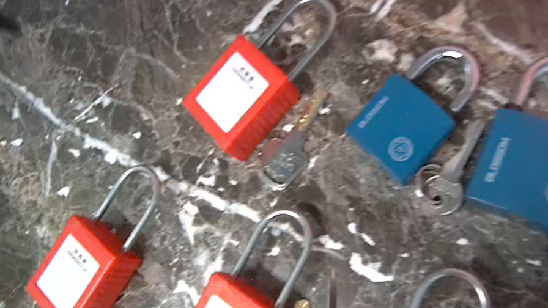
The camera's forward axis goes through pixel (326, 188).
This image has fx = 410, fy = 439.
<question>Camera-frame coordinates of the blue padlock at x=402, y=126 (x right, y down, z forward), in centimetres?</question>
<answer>(3.4, -3.3, 18.4)</answer>
